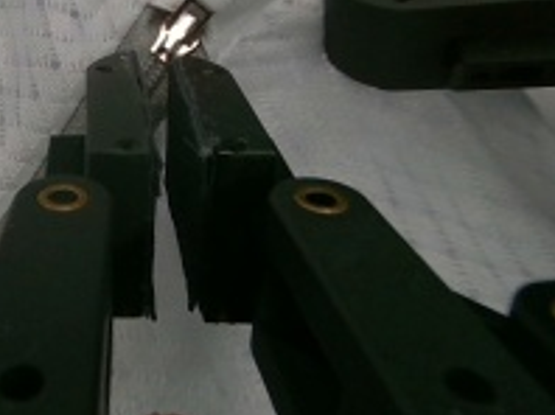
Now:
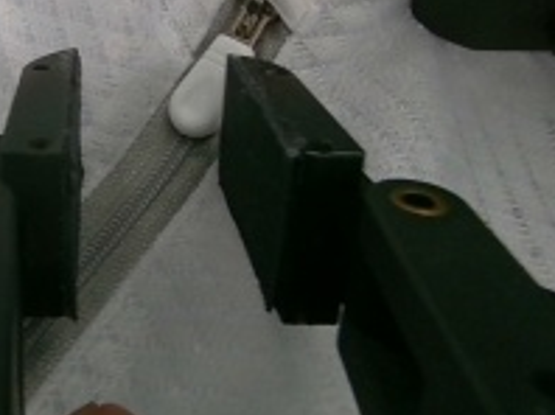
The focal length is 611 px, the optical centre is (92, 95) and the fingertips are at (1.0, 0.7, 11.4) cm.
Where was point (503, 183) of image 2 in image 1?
[434, 223]
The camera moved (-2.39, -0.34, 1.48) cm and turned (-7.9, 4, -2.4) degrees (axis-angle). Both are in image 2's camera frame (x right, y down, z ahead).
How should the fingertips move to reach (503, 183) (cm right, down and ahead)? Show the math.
Match in image 1: (434, 223)
Lens distortion: small
Without the rotation = (434, 223) rotated by (7.9, -4, 2.4) degrees = (370, 147)
Disparity in x = 370 − 503 = -133 px
Pixels from centre = 370 − 92 = 278 px
Depth = (focal length × move right − pixels from centre × move ahead) / disparity = (611 × (-2.39) − 278 × 1.48) / (-133) = (-1460.29 − 411.44) / (-133) = -1871.73 / (-133) = 14.1 cm
Right of the camera = (x − centre x) × depth / focal length = (503 − 92) × 14.1 / 611 = 9.5 cm
Down from the camera = (y − centre y) × depth / focal length = (183 − 95) × 14.1 / 611 = 2.0 cm
Offset = (right, down, depth) − fingertips = (9.5, 2.0, 14.1) − (1.0, 0.7, 11.4) = (8.5, 1.3, 2.7) cm
Between the fingers? no
